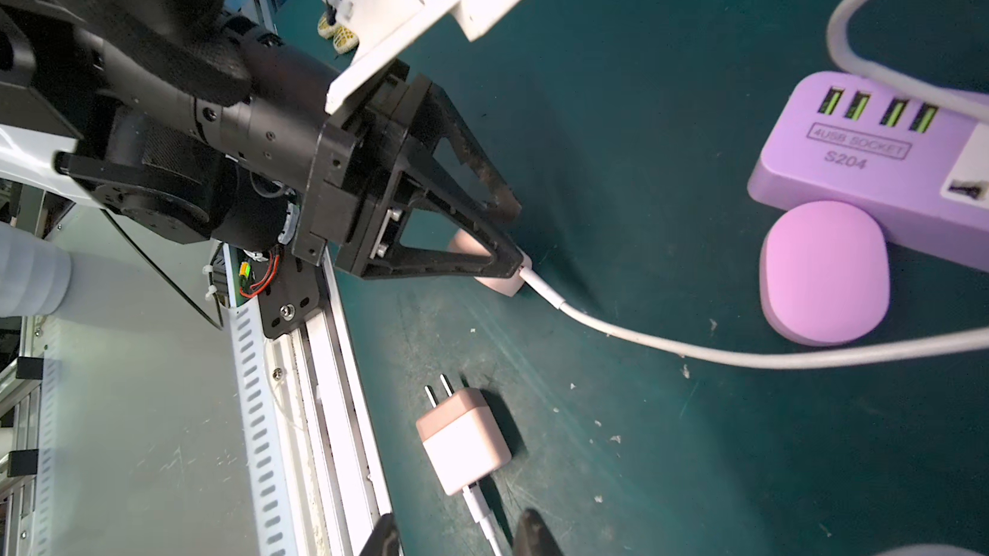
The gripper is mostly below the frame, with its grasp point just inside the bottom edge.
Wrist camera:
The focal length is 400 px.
The axial distance from the jaws to the purple power strip located at (868, 162) is 119 millimeters.
Before approaching the purple power strip located at (868, 162), the arm must first move 178 millimeters right and 64 millimeters up.
